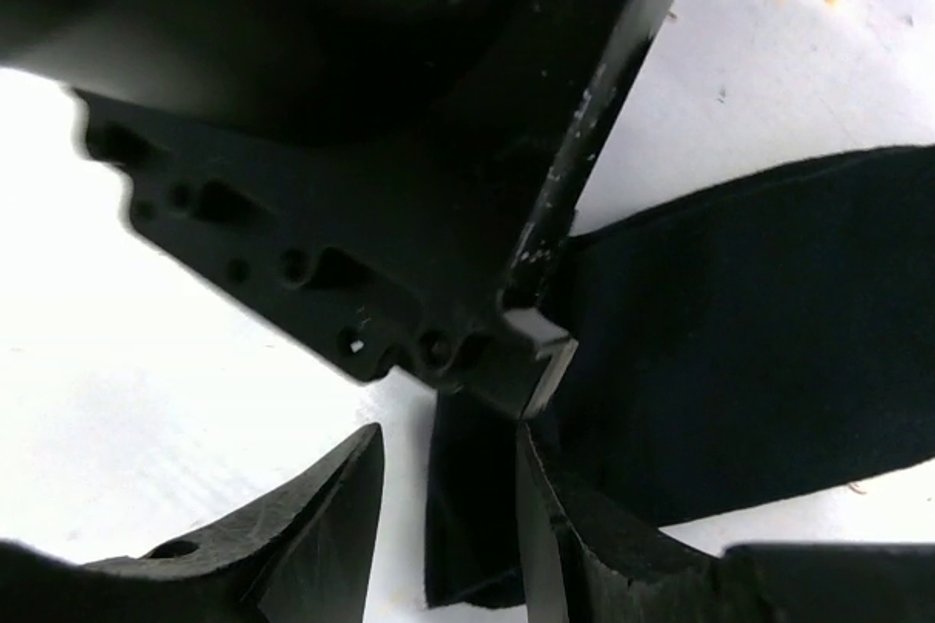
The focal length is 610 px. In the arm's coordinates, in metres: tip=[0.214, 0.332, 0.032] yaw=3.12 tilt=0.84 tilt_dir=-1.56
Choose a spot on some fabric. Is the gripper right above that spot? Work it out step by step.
Fabric: at (758, 323)
Where the gripper would land: (451, 432)
Error right in the image: about 0.083 m
Error up in the image: about 0.030 m
Image right, in the arm's axes = (cos(yaw), sin(yaw)) = (cos(3.12), sin(3.12)) = (-1.000, 0.022)
Image up, in the arm's axes = (-sin(yaw), cos(yaw)) = (-0.022, -1.000)
Move = error right * image right + error up * image up = 0.083 * (-1.000, 0.022) + 0.030 * (-0.022, -1.000) = (-0.084, -0.028) m
New position = tip + move = (0.214, 0.332) + (-0.084, -0.028) = (0.130, 0.304) m
Length of the move = sqrt((-0.084)^2 + (-0.028)^2) = 0.089 m
Lined up (within 0.02 m)? 0.089 >= 0.02, so no
